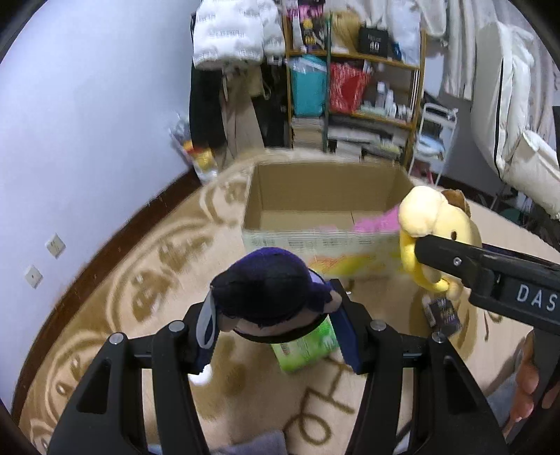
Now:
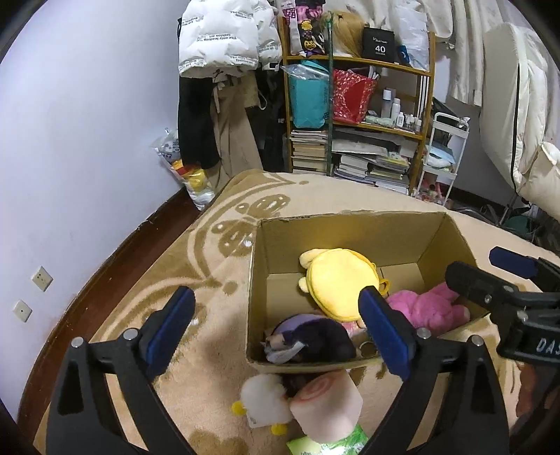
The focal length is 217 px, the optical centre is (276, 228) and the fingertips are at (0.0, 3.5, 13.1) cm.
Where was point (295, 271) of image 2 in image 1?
[284, 209]
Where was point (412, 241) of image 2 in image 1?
[375, 188]
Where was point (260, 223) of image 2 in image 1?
[257, 167]
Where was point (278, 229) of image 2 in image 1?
[270, 172]
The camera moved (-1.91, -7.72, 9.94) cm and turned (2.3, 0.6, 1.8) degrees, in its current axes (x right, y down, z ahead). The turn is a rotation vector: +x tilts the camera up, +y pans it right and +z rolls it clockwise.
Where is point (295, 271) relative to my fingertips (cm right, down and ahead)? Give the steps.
Match in image 1: (284, 209)
Lens distortion: small
Corrected for the turn = (284, 209) rotated by (-2.3, -0.6, -1.8) degrees = (281, 218)
Shift in y = 218 - 271 = -53 px
Pixels from centre = 218 - 228 = -10 px
Depth = (focal length * move down - pixels from centre * move ahead) / shift = (217 * (-7.72) - (-10) * 9.94) / (-53) = (-1675.24 - (-99.4)) / (-53) = -1575.84 / (-53) = 29.7 cm
Right of the camera = (x - centre x) * depth / focal length = (295 - 276) * 29.7 / 217 = 2.6 cm
Down from the camera = (y - centre y) * depth / focal length = (271 - 228) * 29.7 / 217 = 5.9 cm
Offset = (right, down, depth) - fingertips = (2.6, 5.9, 29.7) - (0.0, 3.5, 13.1) = (2.6, 2.4, 16.6) cm
Between the fingers? no
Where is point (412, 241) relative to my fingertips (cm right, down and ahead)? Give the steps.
Match in image 1: (375, 188)
Lens distortion: too large to triangulate
Estimated depth ≈ 25.3 cm
Right of the camera ≈ 18.5 cm
Down from the camera ≈ 1.8 cm
Offset = (right, down, depth) - fingertips = (18.5, 1.8, 25.3) - (0.0, 3.5, 13.1) = (18.5, -1.7, 12.2) cm
Between the fingers? no
